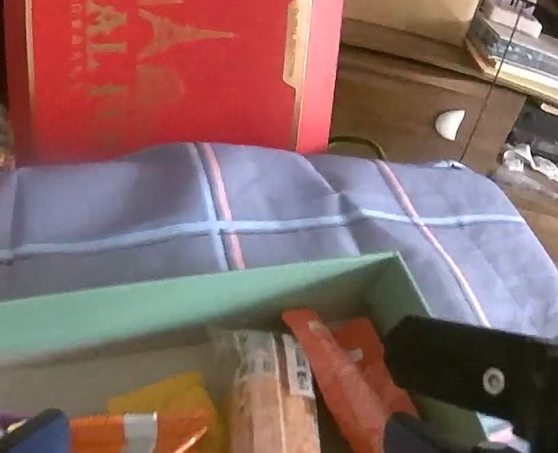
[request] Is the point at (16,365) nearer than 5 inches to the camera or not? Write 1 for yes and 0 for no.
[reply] 0
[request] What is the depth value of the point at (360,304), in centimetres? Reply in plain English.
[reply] In camera coordinates, the point at (360,304) has a depth of 28.4 centimetres.
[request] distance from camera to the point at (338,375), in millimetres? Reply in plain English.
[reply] The point at (338,375) lies at roughly 230 millimetres from the camera.
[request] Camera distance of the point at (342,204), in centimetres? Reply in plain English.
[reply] The range from the camera to the point at (342,204) is 36.2 centimetres.
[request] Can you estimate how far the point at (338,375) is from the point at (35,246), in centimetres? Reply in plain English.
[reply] Measured point to point, the point at (35,246) and the point at (338,375) are 20.0 centimetres apart.
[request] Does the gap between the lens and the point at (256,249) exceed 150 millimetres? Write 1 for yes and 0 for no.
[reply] 1
